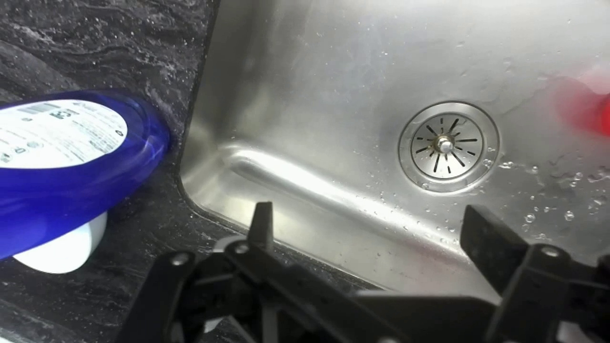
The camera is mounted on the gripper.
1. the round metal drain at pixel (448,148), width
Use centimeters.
~11.2 cm
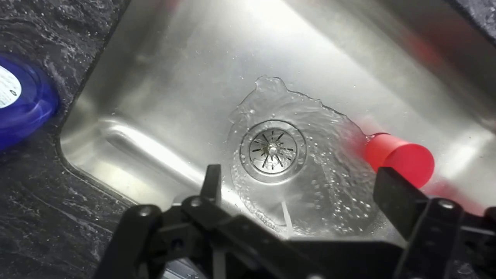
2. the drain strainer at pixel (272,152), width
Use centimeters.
~11.0 cm
